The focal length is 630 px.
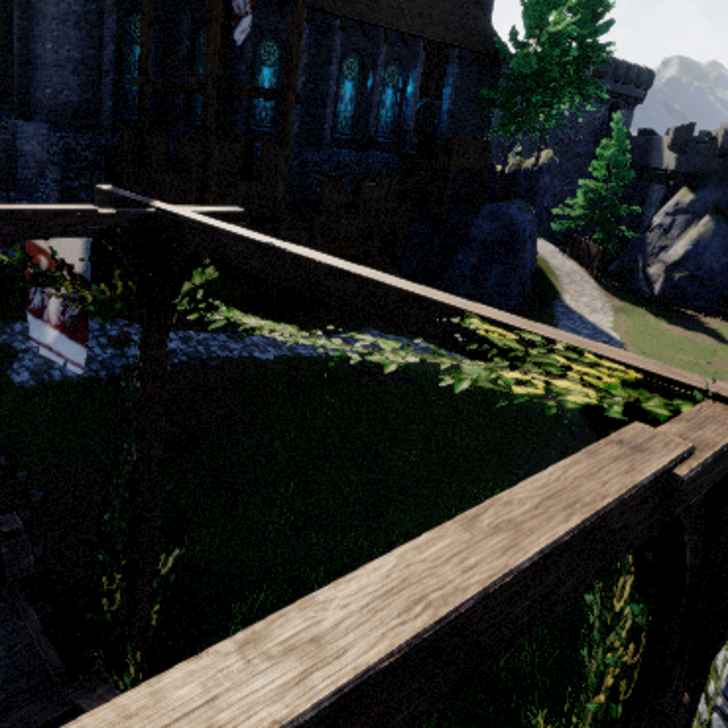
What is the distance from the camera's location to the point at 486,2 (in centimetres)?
3844

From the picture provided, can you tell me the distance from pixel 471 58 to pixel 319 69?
37.9 feet

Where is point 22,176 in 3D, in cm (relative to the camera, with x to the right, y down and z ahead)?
(-1105, -609, 1840)

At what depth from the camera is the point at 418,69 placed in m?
31.1

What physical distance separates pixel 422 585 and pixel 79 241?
6.85 metres

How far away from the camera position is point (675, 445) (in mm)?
2983

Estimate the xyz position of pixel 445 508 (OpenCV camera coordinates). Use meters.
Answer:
(1.86, 3.35, 16.56)

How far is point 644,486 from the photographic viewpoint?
8.67 ft

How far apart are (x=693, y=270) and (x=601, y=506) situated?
151 ft

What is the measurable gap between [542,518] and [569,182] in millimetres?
64513

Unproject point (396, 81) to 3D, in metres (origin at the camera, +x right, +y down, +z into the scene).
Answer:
(1.67, -14.51, 30.96)

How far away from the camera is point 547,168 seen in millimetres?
38885

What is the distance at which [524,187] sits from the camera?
127 ft

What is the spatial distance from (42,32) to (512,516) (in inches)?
904

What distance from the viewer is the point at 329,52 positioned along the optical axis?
26.9 metres

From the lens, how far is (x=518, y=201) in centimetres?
3410

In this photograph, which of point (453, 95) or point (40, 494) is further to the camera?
point (453, 95)

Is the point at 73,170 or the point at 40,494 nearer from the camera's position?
the point at 40,494

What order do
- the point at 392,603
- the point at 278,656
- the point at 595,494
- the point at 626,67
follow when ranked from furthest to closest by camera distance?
the point at 626,67 > the point at 595,494 > the point at 392,603 > the point at 278,656

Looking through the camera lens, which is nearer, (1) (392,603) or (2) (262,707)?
(2) (262,707)

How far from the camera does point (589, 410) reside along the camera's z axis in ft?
13.9

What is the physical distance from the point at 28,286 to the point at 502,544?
20.2ft

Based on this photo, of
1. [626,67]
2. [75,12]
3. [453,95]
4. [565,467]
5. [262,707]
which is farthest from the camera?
[626,67]
